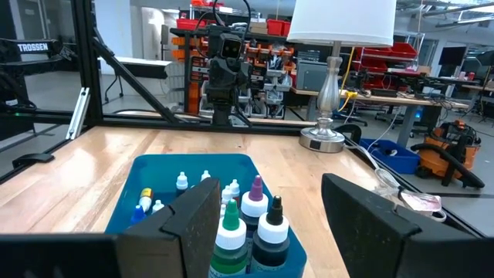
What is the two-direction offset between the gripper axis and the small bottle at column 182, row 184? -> Shift 11.0 centimeters left and 14.4 centimeters down.
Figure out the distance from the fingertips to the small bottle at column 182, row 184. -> Roughly 29.9 centimeters.
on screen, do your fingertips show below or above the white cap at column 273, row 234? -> The fingertips appear above the white cap at column 273, row 234 in the 2D image.
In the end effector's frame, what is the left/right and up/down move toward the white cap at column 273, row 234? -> Go 1.2 centimeters right and 9.5 centimeters down.
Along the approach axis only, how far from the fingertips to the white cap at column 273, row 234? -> Something like 7.6 centimeters.
